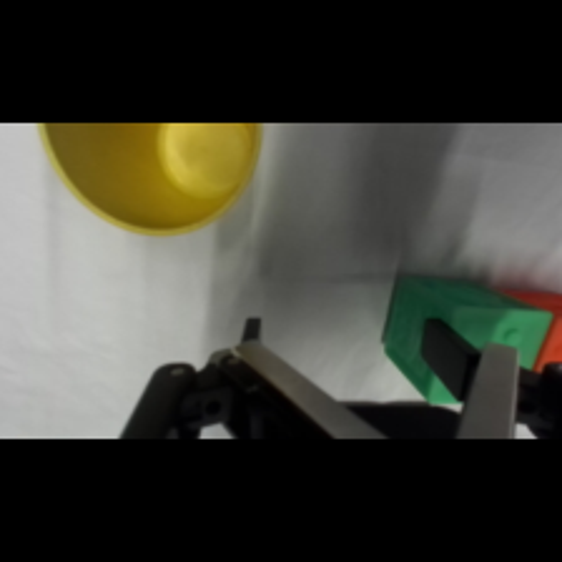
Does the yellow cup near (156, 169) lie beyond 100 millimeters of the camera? yes
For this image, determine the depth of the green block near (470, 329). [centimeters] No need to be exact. 15 centimeters
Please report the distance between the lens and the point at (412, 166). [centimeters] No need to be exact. 18 centimeters
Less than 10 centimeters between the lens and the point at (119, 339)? no
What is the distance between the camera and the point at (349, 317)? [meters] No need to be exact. 0.21 meters
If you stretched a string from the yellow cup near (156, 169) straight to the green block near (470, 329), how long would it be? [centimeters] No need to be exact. 19 centimeters
